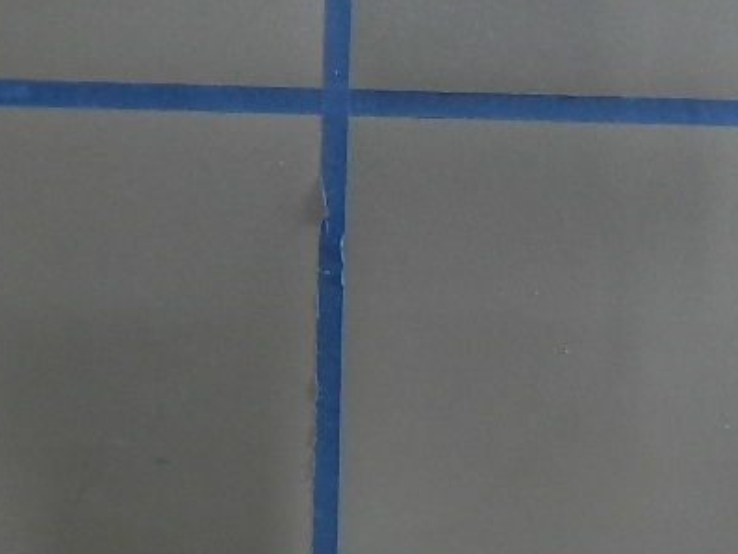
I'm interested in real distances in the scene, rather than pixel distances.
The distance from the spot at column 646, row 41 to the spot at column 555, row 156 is 5.7 cm.
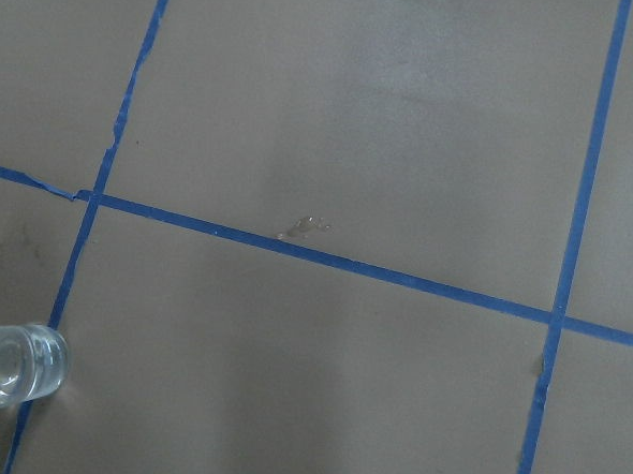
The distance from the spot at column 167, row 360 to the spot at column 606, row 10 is 48.3 cm.
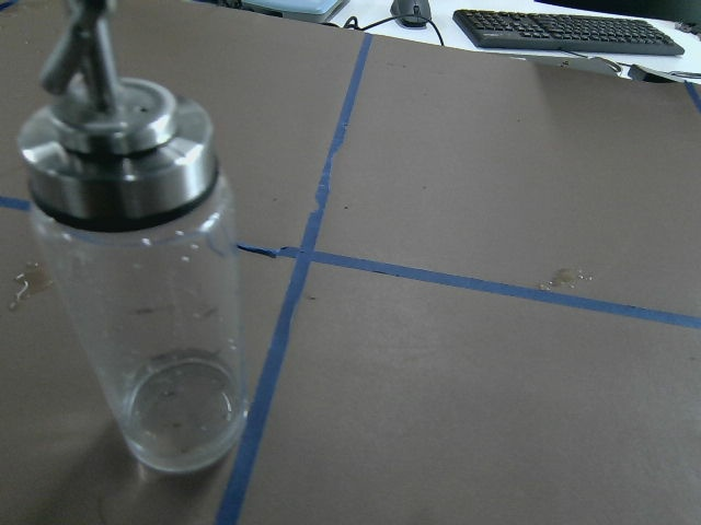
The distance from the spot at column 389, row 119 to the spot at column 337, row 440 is 33.0 cm.
